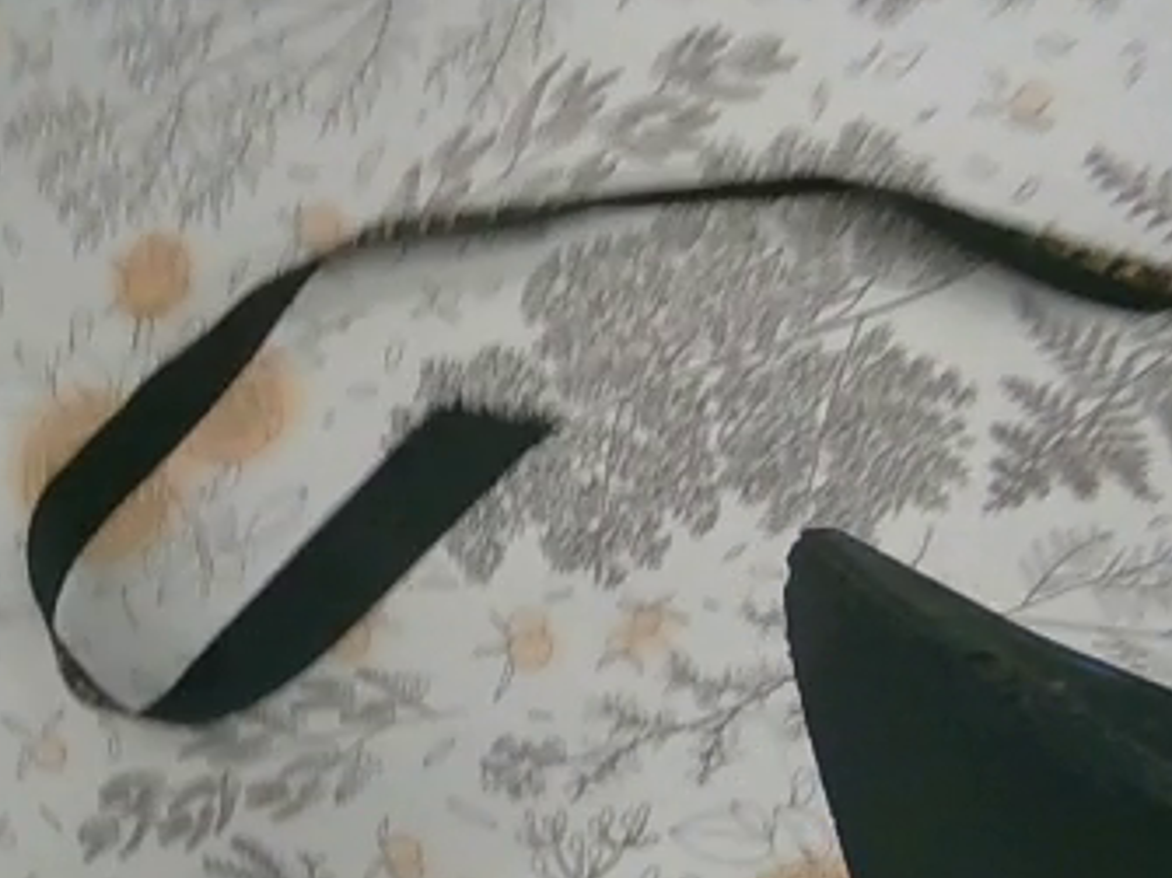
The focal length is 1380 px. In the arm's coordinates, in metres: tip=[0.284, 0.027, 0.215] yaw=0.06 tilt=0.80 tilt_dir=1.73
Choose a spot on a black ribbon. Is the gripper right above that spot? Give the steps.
Black ribbon: pixel (439, 470)
Where the gripper would land: (467, 394)
Offset right in the image ≈ -0.007 m
Offset up in the image ≈ -0.019 m
Image right, in the arm's axes = (cos(yaw), sin(yaw)) = (cos(0.06), sin(0.06)) = (0.998, 0.060)
Image up, in the arm's axes = (-sin(yaw), cos(yaw)) = (-0.060, 0.998)
Move = offset right * image right + offset up * image up = -0.007 * (0.998, 0.060) + (-0.019) * (-0.060, 0.998) = (-0.006, -0.019) m
Target = tip + move = (0.284, 0.027) + (-0.006, -0.019) = (0.278, 0.008) m
Distance to move = sqrt((-0.006)^2 + (-0.019)^2) = 0.01992 m
Lined up (within 0.02 m)? 0.01992 < 0.02, so yes
